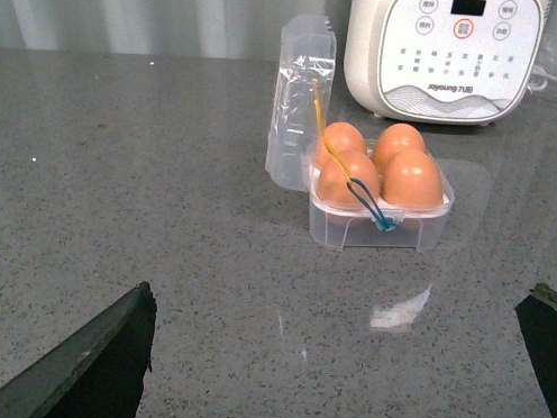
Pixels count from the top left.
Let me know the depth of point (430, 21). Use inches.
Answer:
16.7
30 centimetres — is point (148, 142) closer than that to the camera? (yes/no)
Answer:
No.
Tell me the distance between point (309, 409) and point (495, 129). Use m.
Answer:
0.425
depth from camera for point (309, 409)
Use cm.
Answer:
21.4
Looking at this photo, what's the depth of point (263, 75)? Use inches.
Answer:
26.1
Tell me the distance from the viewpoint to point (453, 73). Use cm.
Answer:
44.5
